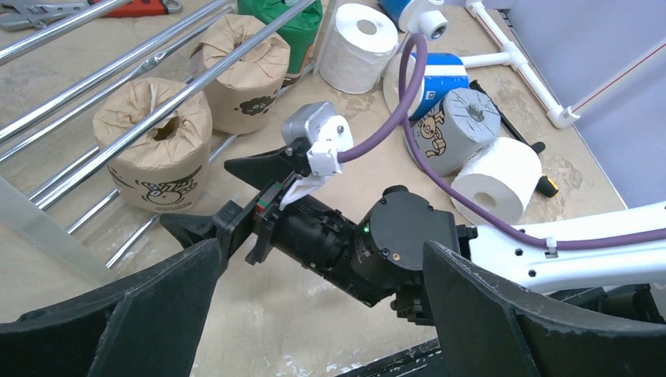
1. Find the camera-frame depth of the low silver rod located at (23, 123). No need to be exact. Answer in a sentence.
From the viewpoint of this photo, the low silver rod located at (23, 123) is 0.24 metres away.
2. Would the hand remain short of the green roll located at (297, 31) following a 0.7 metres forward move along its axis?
nope
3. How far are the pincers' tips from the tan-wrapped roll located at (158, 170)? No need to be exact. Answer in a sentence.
The gap from the gripper tips to the tan-wrapped roll located at (158, 170) is around 0.23 metres.
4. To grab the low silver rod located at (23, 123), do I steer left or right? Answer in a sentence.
In the photo, the low silver rod located at (23, 123) is found to the left of the gripper.
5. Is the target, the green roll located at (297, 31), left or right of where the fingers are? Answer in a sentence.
Aligning the TCP with the green roll located at (297, 31) requires a shift to the left.
